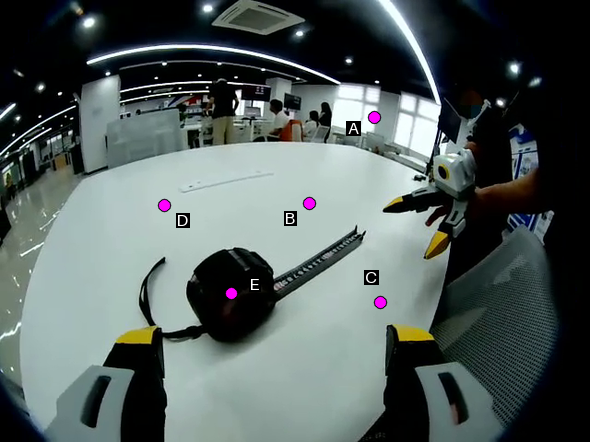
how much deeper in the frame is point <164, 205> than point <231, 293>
250 millimeters

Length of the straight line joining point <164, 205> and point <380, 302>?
477 millimeters

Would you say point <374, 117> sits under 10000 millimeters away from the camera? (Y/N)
Y

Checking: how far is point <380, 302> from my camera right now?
234 millimeters

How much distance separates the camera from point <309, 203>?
451 millimeters

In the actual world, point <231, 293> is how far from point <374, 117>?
6137 millimeters

